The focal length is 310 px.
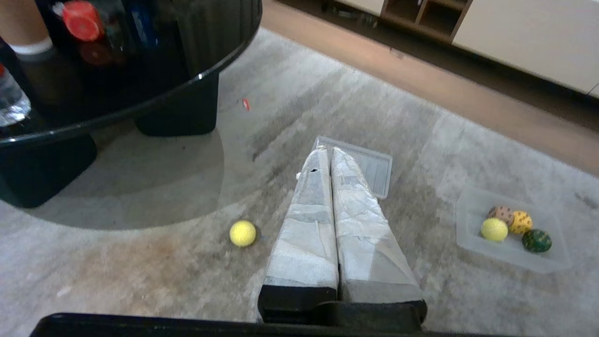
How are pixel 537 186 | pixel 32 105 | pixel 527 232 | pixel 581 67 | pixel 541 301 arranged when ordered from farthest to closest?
pixel 581 67
pixel 537 186
pixel 527 232
pixel 541 301
pixel 32 105

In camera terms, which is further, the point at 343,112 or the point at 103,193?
the point at 343,112

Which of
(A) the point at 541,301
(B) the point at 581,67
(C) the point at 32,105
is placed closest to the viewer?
(C) the point at 32,105

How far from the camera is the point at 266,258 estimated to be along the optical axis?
785mm

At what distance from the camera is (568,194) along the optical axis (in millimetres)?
1038

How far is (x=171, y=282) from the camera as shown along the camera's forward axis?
0.72 meters

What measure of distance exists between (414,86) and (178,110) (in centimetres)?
101.2

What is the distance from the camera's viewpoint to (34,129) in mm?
408

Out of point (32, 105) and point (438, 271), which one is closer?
point (32, 105)

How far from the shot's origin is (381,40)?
5.276 feet

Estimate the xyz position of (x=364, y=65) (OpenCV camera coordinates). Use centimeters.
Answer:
(30.9, -51.5, 142.7)

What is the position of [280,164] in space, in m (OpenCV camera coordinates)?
(-0.061, -0.033, 0.989)

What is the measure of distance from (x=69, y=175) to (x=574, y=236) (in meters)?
1.51

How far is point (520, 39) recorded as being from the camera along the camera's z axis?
126.6 cm

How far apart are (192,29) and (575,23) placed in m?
1.40

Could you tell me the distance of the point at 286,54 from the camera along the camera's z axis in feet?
4.63

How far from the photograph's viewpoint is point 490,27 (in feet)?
4.26

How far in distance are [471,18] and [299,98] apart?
2.798ft

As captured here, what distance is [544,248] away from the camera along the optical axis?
0.85 meters

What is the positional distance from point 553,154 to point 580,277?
52.4 cm

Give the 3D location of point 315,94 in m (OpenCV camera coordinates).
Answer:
(0.067, -0.330, 1.243)

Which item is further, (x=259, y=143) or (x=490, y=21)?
(x=490, y=21)

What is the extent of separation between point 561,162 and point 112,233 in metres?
1.53
